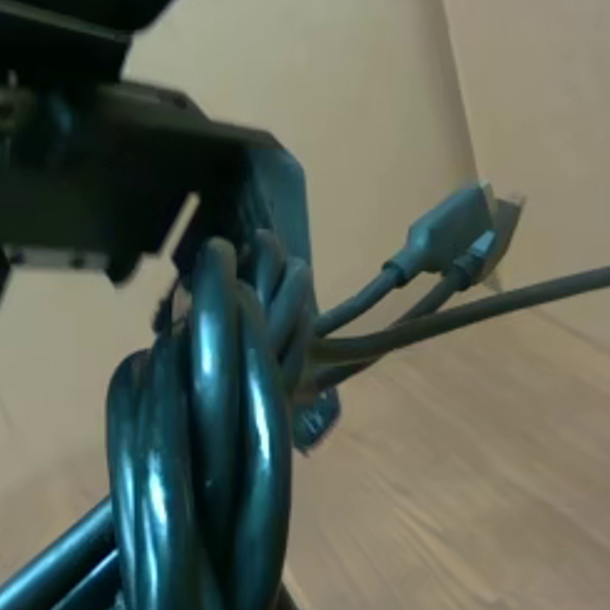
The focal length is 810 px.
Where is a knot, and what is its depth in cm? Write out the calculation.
Location: (197, 394)
Endpoints: (112, 484), (290, 505)
Size in pixels = √((290 - 112)² + (505 - 484)²) = 179 px
True size ≈ 1.8 cm
Distance = focal length · true size / size in pixels = 810 · 1.8 / 179 = 8.1 cm
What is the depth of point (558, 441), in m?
0.70
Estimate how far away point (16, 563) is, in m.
0.83
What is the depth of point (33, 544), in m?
0.86
